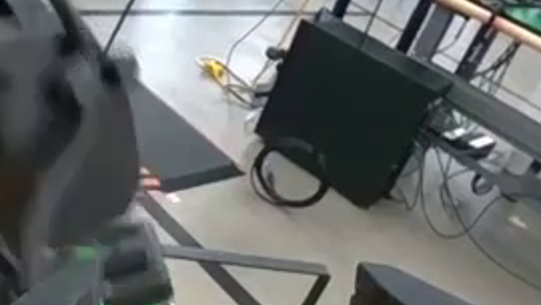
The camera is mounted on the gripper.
What's the depth to the spot at (x=249, y=1)?

Relative to the camera, the spot at (x=249, y=1) sits at a depth of 15 ft.

What's the depth to the spot at (x=213, y=223)?

Relative to the camera, the spot at (x=213, y=223) sits at a depth of 7 ft.

What's the depth to the spot at (x=399, y=227)?

Relative to the camera, the spot at (x=399, y=227) sits at a depth of 9 ft.

What's the depth to the spot at (x=471, y=31)?

Relative to the camera, the spot at (x=471, y=31) sits at a depth of 11 ft.

What's the depth to the spot at (x=491, y=73)?

Relative to the camera, the spot at (x=491, y=73) sits at a depth of 11 ft.

What's the depth to the spot at (x=367, y=145)?

Relative to the camera, the spot at (x=367, y=145) sits at a depth of 9 ft.

